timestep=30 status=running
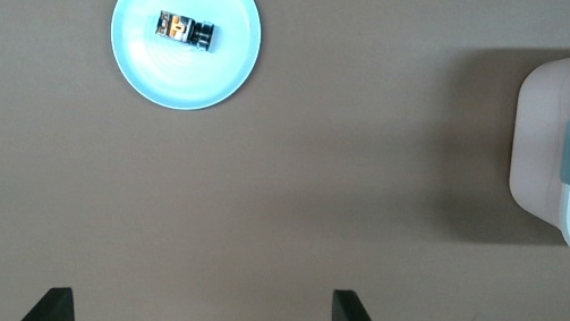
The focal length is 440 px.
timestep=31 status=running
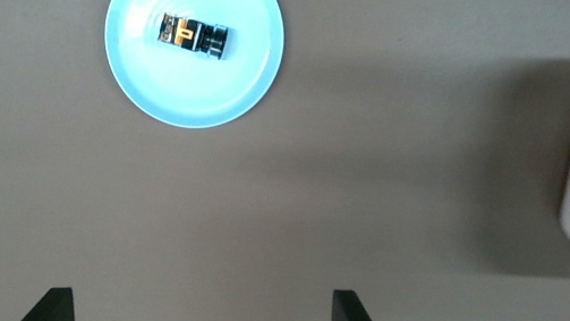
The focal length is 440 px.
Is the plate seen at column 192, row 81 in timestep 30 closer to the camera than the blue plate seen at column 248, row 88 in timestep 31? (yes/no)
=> No.
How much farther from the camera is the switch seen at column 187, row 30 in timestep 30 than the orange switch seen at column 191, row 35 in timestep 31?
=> 3.4 in.
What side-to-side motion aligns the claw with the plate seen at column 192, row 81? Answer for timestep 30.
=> Left 1.5 in.
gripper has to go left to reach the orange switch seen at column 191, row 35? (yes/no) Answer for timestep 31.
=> Yes.
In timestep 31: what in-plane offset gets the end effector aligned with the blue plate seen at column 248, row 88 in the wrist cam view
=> Right 1.2 in, up 3.9 in.
